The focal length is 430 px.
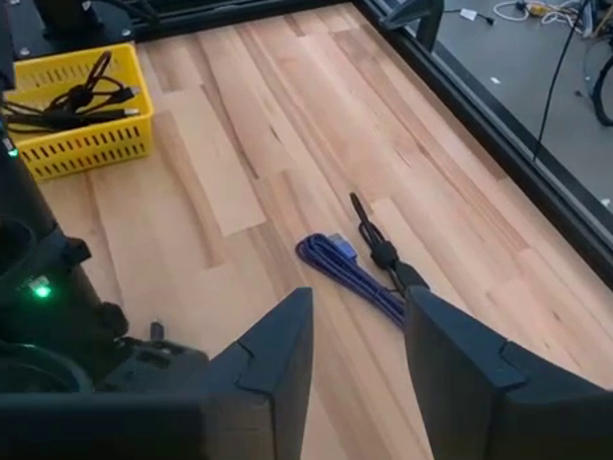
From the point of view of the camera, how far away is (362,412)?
307 mm

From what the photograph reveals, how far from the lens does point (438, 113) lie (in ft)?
1.60

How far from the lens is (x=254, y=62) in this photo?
20.57 inches

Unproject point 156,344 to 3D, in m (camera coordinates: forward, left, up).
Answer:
(0.222, 0.076, -0.058)

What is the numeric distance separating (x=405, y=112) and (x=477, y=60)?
5.767 ft

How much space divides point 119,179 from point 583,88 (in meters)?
2.14

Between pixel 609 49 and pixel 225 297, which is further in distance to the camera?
pixel 609 49

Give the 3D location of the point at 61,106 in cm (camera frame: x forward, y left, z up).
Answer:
(40.2, 22.5, 11.3)

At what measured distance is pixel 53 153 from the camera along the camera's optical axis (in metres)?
0.38

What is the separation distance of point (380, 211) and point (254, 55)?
0.880ft

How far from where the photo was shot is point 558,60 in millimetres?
1996

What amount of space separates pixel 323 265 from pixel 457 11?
2.31 meters

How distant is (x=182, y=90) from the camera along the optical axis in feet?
1.60

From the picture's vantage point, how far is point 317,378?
1.048 feet

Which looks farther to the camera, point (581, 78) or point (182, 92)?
point (581, 78)

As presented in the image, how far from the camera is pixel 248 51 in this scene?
0.54 meters
